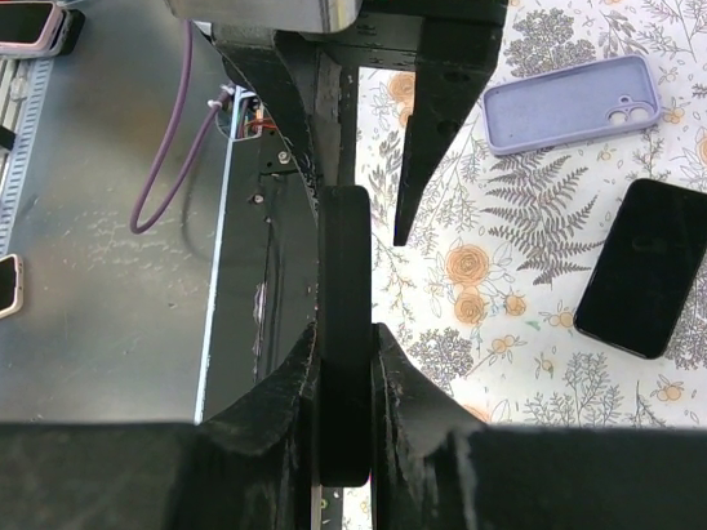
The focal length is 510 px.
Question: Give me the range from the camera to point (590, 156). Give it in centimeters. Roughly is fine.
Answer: 47 centimeters.

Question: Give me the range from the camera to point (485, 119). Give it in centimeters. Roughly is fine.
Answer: 50 centimeters.

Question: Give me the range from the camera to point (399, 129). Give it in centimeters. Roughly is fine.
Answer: 54 centimeters.

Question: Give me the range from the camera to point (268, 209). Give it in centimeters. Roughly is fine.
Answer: 56 centimeters.

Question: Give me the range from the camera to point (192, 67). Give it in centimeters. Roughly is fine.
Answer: 67 centimeters.

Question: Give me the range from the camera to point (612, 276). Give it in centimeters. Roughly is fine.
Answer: 42 centimeters.

